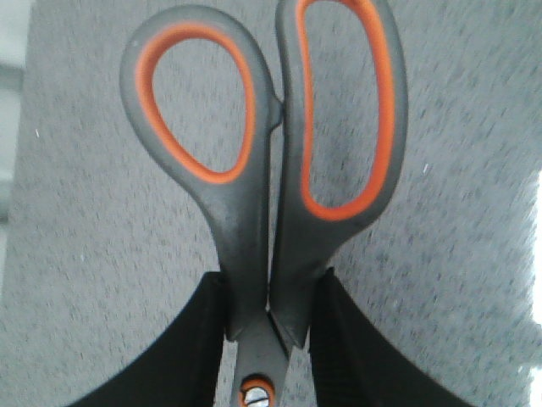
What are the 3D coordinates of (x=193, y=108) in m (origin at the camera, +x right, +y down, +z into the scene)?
(-0.066, -0.066, 0.354)

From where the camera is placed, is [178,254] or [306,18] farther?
[178,254]

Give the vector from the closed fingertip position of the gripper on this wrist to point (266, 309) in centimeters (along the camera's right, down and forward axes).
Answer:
(-0.1, 0.1, 0.1)

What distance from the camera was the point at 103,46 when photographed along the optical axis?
39.5 cm

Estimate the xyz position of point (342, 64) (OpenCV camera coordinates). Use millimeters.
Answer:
(52, -90, 308)

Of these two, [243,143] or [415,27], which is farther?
[415,27]

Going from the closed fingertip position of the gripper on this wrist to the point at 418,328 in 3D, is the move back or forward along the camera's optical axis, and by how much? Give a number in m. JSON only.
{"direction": "forward", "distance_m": 0.157}

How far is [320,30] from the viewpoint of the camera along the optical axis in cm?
31.7

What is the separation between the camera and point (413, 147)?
284 mm

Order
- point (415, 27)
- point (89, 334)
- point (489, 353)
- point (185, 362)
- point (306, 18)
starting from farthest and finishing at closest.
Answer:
point (89, 334) → point (306, 18) → point (415, 27) → point (489, 353) → point (185, 362)

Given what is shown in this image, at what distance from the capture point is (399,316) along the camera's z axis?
0.913 ft

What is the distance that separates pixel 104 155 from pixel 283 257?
31.6 centimetres

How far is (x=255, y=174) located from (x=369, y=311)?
0.208 metres

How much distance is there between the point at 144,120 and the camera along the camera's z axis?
9.7 cm

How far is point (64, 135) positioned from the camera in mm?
404

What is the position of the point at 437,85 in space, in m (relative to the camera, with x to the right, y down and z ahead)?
(0.111, -0.068, 0.283)

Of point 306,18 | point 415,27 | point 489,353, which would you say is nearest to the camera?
point 489,353

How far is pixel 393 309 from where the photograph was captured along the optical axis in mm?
280

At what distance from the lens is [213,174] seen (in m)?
0.109

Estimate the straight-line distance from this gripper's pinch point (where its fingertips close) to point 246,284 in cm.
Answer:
0.9

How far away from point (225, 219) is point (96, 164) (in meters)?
0.310

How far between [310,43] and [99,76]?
8.07 inches

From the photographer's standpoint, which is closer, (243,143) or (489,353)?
(243,143)

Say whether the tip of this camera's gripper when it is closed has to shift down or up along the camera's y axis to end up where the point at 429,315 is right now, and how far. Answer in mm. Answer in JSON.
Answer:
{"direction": "down", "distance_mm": 50}

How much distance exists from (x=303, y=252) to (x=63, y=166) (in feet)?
1.168

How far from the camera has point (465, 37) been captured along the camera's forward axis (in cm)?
27.9

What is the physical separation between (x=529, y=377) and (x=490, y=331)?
3.2 centimetres
